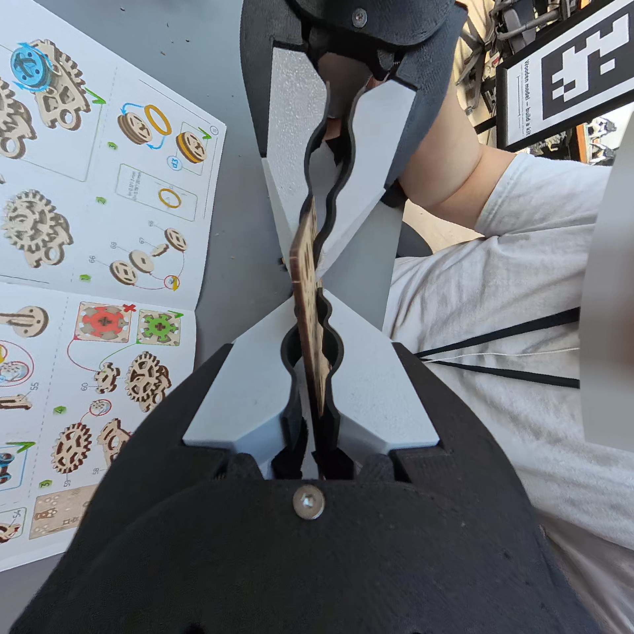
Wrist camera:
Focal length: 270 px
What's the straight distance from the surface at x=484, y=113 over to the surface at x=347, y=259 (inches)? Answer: It's about 129.1in.
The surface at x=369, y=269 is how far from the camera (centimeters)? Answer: It's roughly 34.7cm from the lens.
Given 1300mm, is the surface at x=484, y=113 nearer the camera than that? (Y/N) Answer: N.
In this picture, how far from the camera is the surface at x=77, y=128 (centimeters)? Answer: The depth is 15.6cm.
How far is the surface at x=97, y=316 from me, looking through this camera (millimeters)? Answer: Somewhere near 158mm.
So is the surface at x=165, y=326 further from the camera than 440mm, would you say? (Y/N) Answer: N.
